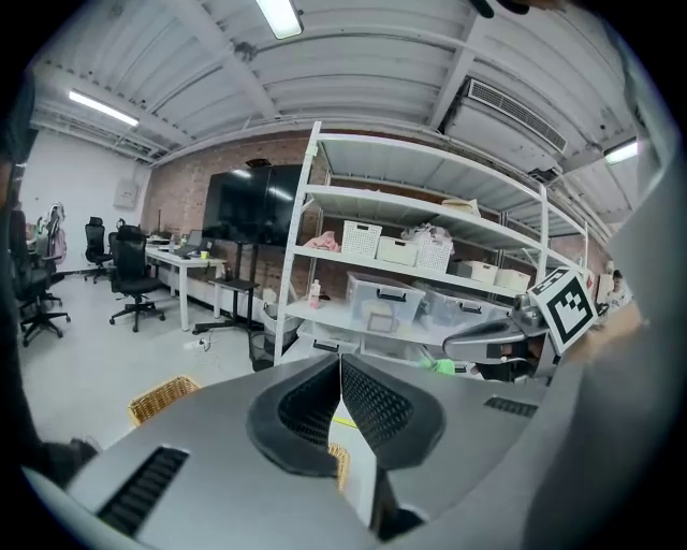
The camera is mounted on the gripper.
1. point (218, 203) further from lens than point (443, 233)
yes
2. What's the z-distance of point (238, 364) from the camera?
116.1 centimetres
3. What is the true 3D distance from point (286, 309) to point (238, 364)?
73.1 centimetres
